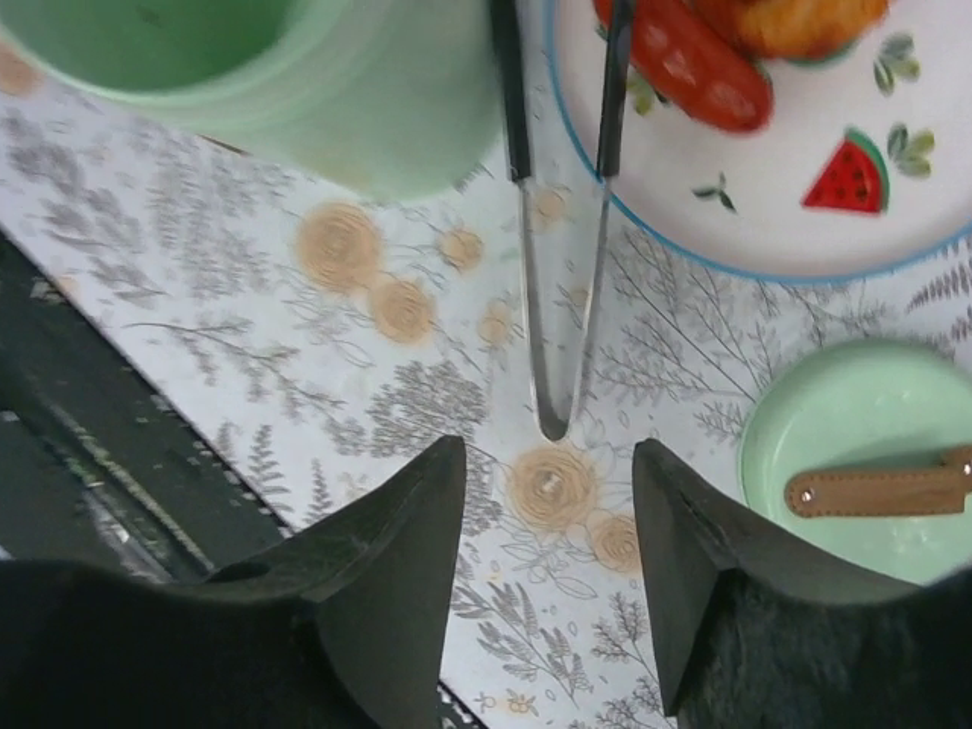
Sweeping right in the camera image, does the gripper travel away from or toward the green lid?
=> Toward.
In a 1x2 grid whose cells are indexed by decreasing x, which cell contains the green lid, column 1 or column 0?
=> Column 0.
